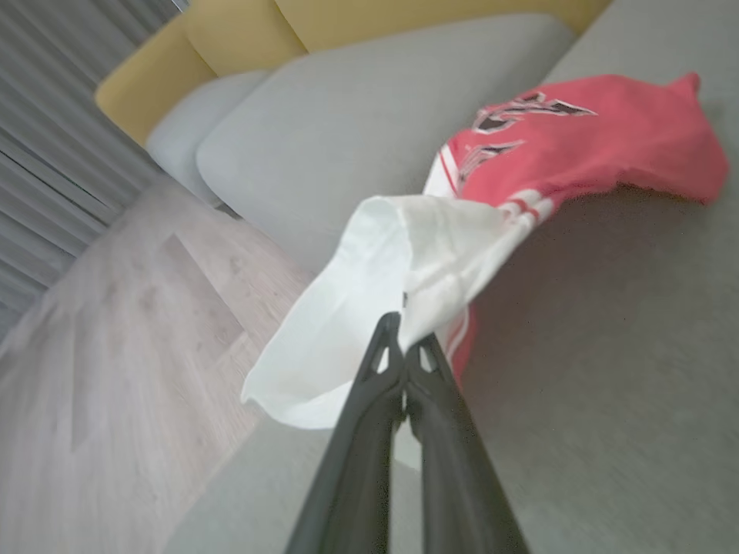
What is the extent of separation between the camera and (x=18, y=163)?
2.65 m

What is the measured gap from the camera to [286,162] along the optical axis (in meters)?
0.76

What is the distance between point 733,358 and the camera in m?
0.17

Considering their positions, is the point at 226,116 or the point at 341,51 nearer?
the point at 341,51

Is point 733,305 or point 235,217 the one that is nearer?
point 733,305

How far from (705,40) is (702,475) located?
38.7cm

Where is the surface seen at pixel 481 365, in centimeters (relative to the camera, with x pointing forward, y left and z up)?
(25.4, -7.8, -6.1)

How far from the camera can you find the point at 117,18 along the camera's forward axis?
2.69m

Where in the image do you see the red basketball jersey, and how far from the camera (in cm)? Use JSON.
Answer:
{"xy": [586, 138], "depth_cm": 20.7}

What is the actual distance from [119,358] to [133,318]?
216 millimetres

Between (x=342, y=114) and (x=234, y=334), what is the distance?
752mm

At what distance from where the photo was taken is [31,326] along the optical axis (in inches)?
101.28

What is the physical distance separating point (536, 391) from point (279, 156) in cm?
71.5

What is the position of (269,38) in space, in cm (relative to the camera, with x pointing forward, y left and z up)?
(149.7, 38.1, 91.6)

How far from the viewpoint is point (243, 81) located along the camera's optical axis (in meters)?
1.63

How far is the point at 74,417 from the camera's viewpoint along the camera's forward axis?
1.44m

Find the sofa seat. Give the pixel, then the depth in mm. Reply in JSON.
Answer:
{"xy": [679, 369], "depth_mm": 186}

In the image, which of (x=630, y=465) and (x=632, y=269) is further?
(x=632, y=269)

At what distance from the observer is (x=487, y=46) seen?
0.61 metres
